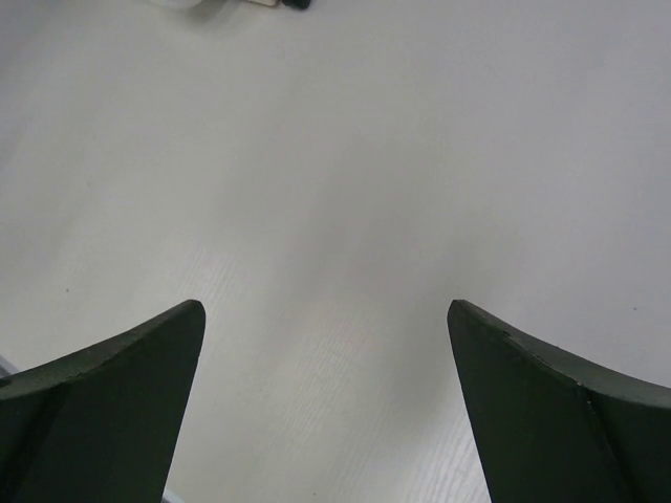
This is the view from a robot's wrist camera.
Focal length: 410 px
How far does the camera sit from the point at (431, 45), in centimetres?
38.7 cm
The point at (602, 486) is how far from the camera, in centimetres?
6.8 cm
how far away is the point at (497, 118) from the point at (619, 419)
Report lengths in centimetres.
34.3 cm
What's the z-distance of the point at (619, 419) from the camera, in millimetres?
62 mm
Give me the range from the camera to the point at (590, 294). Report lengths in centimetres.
31.0 cm
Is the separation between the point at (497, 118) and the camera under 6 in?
No
